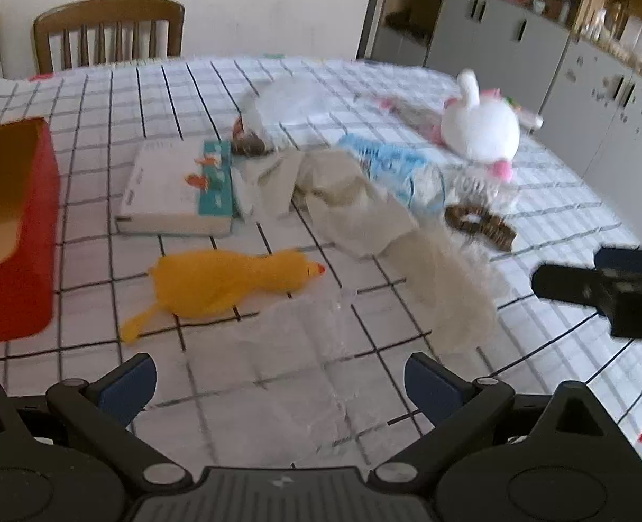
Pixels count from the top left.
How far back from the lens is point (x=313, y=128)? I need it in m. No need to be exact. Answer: 0.44 meters
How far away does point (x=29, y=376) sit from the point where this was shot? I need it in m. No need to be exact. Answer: 0.18 meters
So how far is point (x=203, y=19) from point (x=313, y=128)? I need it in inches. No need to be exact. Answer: 37 inches
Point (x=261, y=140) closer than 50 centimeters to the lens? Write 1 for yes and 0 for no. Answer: 1
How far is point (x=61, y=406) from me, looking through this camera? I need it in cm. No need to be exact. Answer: 7 centimeters
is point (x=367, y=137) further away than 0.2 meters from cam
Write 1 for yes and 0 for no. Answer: 1
